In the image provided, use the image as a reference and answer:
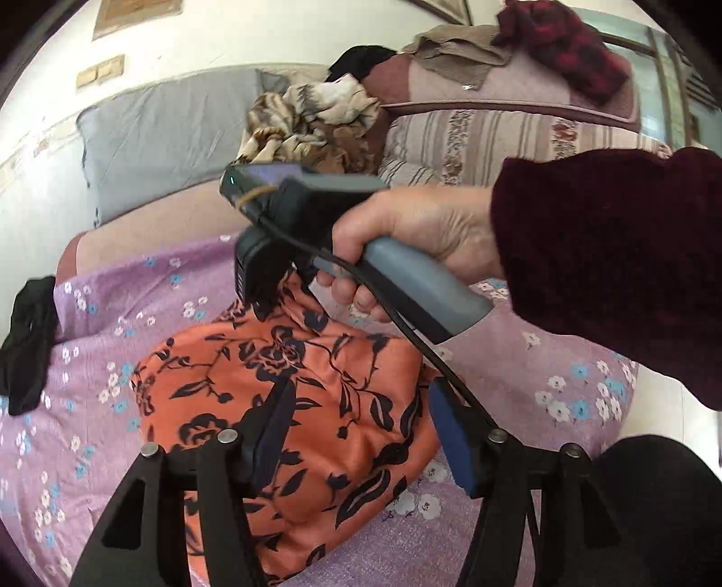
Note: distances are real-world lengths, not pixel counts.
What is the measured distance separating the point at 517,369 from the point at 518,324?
82 mm

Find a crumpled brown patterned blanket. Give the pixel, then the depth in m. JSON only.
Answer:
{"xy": [311, 122], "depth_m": 0.648}

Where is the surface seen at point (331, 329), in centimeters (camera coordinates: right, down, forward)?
(-2.4, 1.6, 23.2)

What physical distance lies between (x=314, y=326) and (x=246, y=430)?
166 mm

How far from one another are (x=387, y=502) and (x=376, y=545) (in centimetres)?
3.3

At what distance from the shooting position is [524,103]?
39.0 centimetres

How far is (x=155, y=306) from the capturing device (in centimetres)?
41.9

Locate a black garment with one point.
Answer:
[27,342]

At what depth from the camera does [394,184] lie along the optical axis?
65.8 cm

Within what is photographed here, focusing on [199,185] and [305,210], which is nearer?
[305,210]

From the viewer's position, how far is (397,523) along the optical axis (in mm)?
142

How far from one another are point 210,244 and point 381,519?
547 millimetres

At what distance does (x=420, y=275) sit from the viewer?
0.441ft

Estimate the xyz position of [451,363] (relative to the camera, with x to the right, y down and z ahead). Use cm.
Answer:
(9.3, 5.4, 26.8)

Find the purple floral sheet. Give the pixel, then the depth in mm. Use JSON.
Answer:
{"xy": [135, 289], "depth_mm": 430}

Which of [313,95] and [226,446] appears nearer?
[226,446]

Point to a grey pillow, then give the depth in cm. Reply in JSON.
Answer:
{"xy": [166, 140], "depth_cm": 47.9}

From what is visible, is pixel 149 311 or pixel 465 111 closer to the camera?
pixel 149 311

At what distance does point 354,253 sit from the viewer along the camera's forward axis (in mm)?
147

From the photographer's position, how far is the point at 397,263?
13.9 centimetres

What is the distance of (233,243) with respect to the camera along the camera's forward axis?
0.519 m
